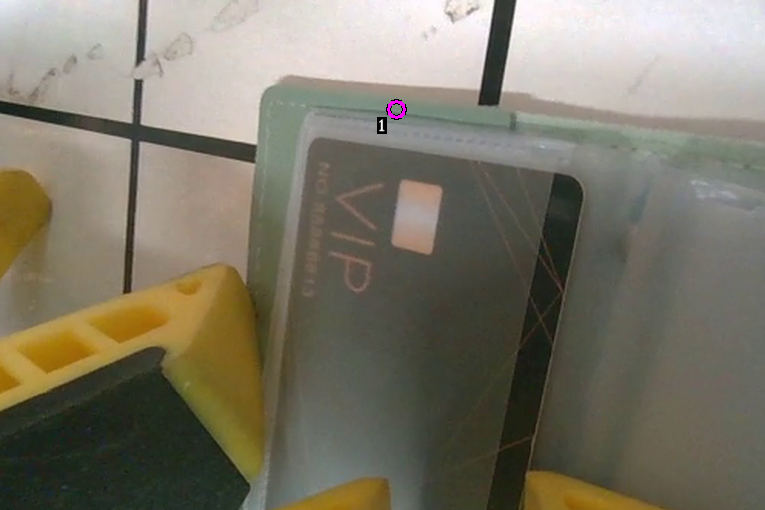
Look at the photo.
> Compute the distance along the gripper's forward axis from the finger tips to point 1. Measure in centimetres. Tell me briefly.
About 4.4 cm, forward only.
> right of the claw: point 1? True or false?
false
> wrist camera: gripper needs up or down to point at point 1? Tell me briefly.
Shift up.
